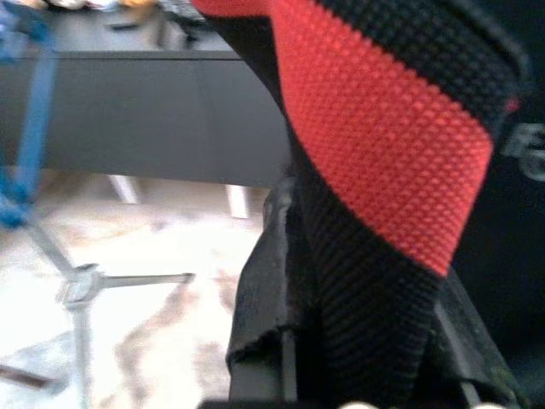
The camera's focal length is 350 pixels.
Q: what depth is pixel (45, 328) at
[a] 0.83 m [b] 0.53 m [c] 2.05 m [d] 1.31 m
A: a
Q: Estimate how far from the lens pixel (162, 351) is.
[a] 0.77 m [b] 1.53 m [c] 1.09 m
A: a
Q: Does pixel (177, 20) fall at a range of less than 0.45 m from the camera?
[a] No [b] Yes
A: a
Q: Report the depth value at pixel (121, 367).
[a] 1.32 m [b] 0.25 m [c] 0.76 m [d] 0.43 m
A: c
